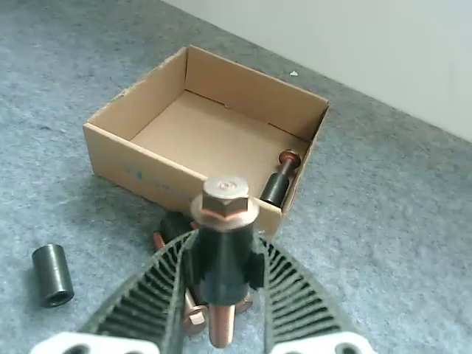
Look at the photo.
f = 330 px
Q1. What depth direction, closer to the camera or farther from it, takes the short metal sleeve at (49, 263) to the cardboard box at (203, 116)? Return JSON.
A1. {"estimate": "farther"}

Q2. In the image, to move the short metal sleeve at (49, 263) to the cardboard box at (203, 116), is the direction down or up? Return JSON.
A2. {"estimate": "up"}

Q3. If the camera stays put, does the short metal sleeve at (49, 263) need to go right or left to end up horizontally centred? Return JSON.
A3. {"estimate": "right"}

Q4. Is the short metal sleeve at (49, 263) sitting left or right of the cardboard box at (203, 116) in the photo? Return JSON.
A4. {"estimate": "left"}

